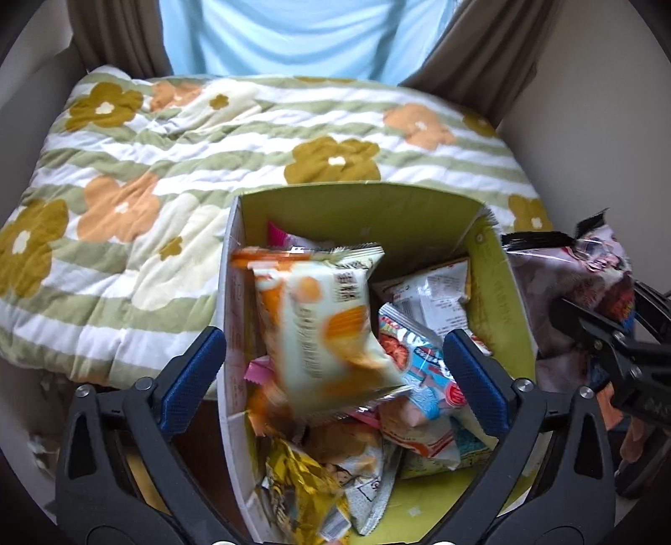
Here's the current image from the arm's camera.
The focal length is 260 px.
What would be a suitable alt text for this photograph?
A robotic gripper is positioned over an open box of packaged snacks beside a bed with a floral, striped quilt.
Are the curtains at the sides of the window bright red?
No, the curtains at the sides of the window are brown.
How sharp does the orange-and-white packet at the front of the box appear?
Somewhat blurred, apparently by motion.
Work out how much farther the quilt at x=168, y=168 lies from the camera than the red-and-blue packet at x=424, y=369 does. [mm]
405 mm
